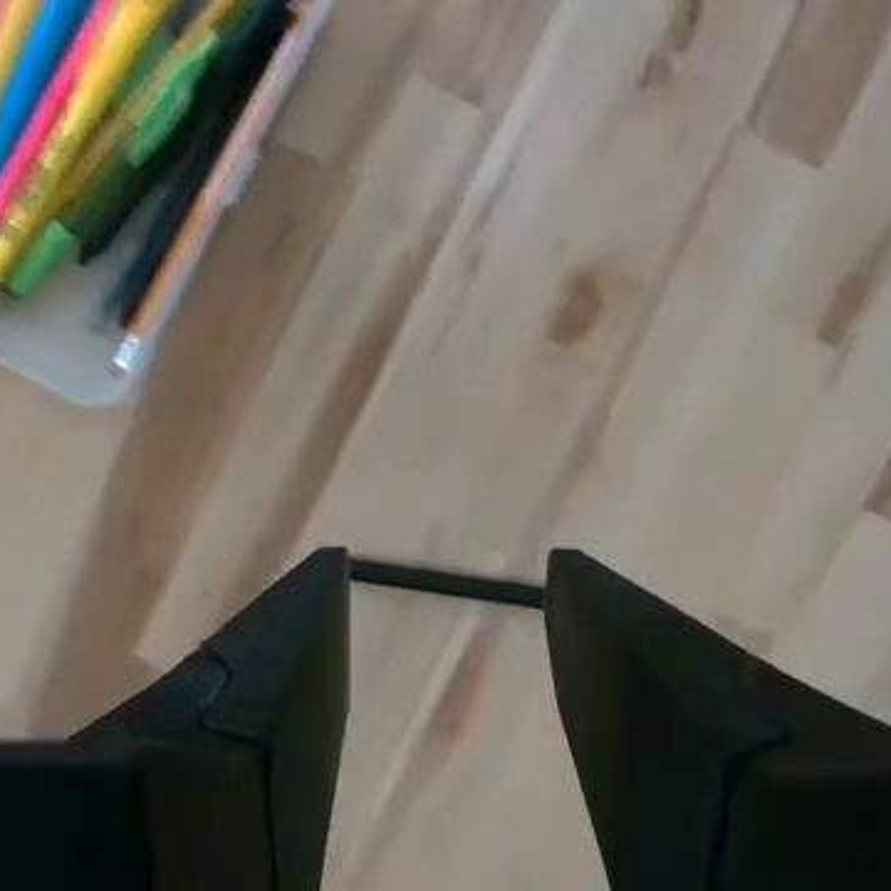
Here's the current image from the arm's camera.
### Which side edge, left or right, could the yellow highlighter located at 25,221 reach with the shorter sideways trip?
left

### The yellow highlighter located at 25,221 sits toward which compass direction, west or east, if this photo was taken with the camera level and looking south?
east

